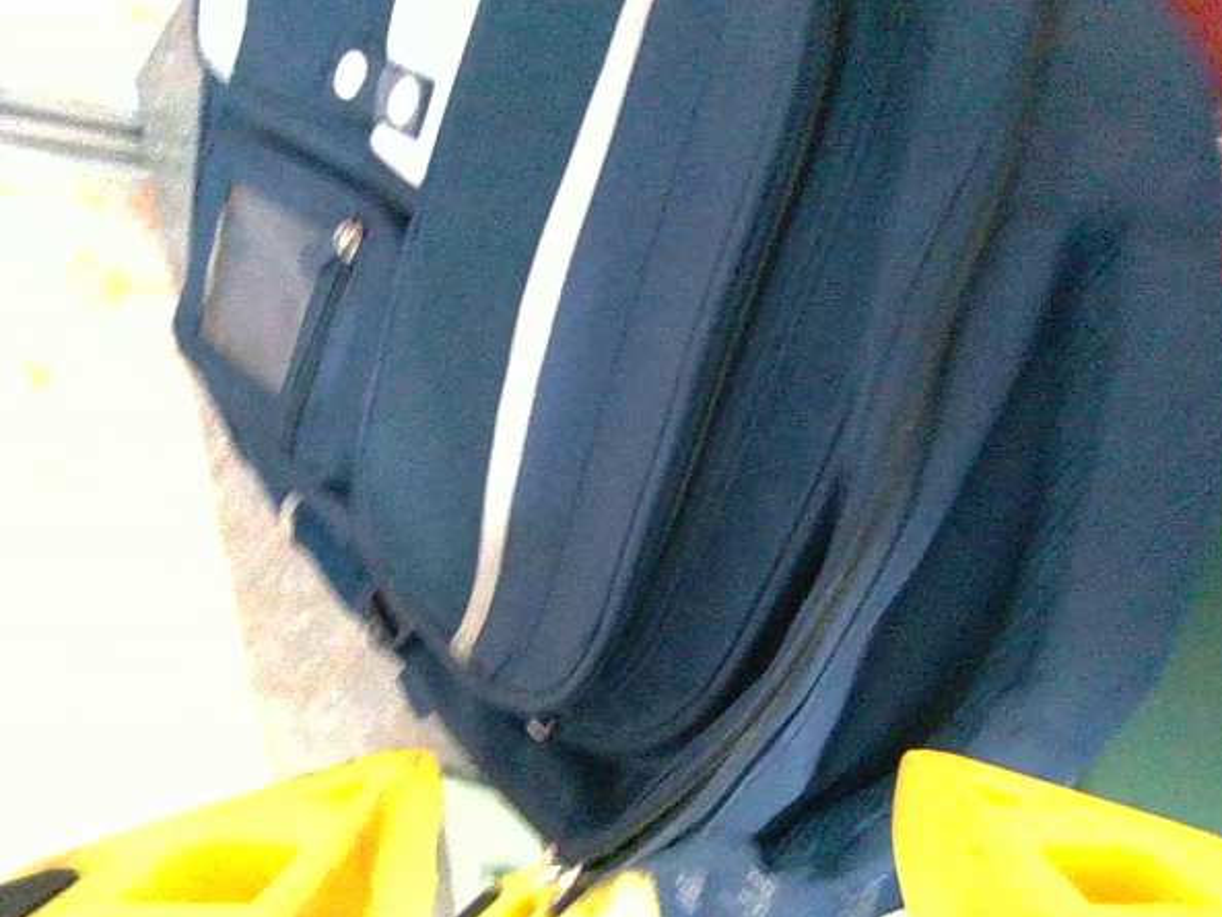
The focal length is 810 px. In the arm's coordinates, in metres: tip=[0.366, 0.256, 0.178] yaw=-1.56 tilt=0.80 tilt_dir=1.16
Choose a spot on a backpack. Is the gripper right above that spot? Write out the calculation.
Backpack: pixel (734, 378)
Spot straight below the gripper: (998, 603)
Gap right in the image ≈ -0.065 m
Gap up in the image ≈ 0.045 m
Image right, in the arm's axes = (cos(yaw), sin(yaw)) = (cos(-1.56), sin(-1.56)) = (0.011, -1.000)
Image up, in the arm's axes = (-sin(yaw), cos(yaw)) = (1.000, 0.011)
Move = gap right × image right + gap up × image up = -0.065 × (0.011, -1.000) + 0.045 × (1.000, 0.011) = (0.044, 0.065) m
Goal = tip + move = (0.366, 0.256) + (0.044, 0.065) = (0.410, 0.321) m
Length of the move = √(0.044² + 0.065²) = 0.078 m
Lined up (within 0.02 m)? 0.078 ≥ 0.02, so no
